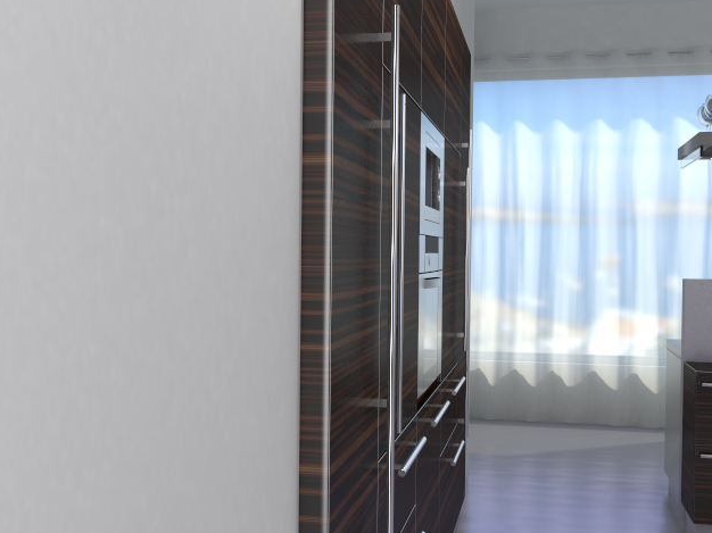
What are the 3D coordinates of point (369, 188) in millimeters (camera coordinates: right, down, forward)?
(30, -184, 2368)

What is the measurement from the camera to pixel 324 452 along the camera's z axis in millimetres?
1968

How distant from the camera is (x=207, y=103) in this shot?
1.41 metres

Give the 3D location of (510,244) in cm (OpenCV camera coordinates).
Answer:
(130, -18, 865)

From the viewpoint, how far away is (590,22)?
8585 mm

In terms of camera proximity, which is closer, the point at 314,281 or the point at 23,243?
the point at 23,243

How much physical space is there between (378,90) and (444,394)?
2057 millimetres

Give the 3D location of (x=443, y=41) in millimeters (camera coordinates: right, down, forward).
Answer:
(340, -885, 4002)

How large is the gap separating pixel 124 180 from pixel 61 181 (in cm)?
15

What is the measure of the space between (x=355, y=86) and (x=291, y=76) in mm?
325

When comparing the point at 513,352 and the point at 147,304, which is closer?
the point at 147,304

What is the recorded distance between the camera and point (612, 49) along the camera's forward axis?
8453mm

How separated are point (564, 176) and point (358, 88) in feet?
21.6

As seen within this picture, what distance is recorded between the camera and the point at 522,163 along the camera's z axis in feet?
28.3

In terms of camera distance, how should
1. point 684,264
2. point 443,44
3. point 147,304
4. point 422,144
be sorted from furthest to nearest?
point 684,264
point 443,44
point 422,144
point 147,304

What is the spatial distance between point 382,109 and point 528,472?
181 inches

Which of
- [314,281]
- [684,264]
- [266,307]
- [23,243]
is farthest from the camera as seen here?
[684,264]

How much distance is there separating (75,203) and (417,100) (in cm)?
234

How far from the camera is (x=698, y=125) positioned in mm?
8334

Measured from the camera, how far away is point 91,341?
3.44 ft

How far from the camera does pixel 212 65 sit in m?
1.43

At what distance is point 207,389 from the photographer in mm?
1422
